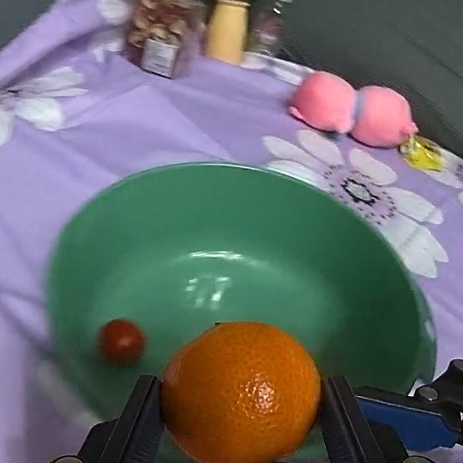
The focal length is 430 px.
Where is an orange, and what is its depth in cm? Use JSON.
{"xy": [241, 395], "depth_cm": 10.1}
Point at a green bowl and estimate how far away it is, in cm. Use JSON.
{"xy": [138, 231], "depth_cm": 27.9}
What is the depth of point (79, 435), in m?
0.193
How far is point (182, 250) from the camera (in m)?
0.307
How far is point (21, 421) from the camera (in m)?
0.195
